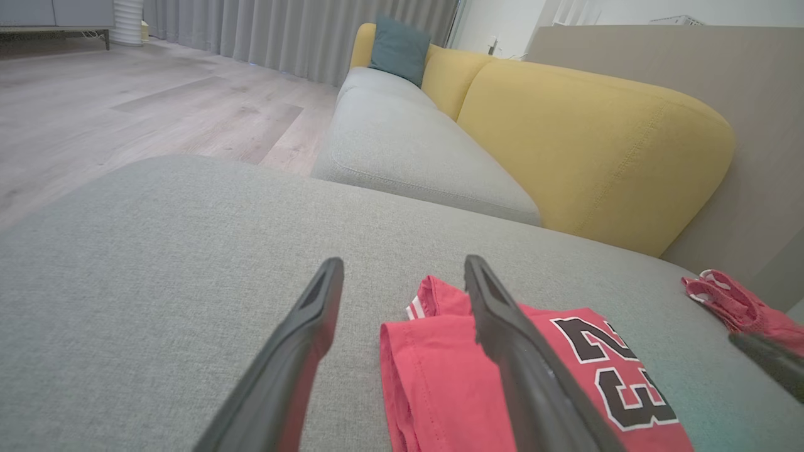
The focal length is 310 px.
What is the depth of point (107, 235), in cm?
25.4
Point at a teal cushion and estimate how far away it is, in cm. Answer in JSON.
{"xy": [400, 41], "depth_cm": 245.0}
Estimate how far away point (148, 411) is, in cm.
16.2
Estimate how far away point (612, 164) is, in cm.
66.2
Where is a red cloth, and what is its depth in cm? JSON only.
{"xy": [442, 385], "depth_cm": 19.2}
